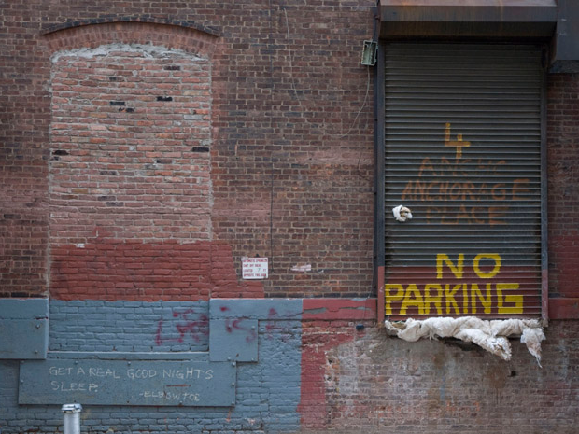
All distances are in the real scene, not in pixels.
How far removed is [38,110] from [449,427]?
665 centimetres

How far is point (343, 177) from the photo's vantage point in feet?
30.9

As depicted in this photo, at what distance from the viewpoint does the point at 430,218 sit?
937 cm

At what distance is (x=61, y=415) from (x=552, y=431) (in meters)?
6.27

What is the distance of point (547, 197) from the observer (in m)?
9.48

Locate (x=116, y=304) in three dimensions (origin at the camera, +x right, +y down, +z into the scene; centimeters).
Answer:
(-221, 112, 913)

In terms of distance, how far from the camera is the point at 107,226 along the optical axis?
918 cm

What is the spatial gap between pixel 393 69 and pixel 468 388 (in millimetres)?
4249

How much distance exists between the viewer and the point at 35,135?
917 cm

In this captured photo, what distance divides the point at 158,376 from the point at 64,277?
5.68 feet

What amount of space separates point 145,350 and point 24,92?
3644 millimetres

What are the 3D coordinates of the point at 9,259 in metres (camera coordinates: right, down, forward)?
(-3.55, 0.53, 9.10)

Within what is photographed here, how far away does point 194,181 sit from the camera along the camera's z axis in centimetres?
926

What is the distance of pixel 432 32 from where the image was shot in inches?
362

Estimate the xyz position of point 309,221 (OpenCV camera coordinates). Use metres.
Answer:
(0.26, 0.06, 9.38)

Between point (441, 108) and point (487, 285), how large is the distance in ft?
7.79

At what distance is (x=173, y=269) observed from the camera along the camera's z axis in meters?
9.20

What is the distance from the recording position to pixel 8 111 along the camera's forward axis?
30.1ft
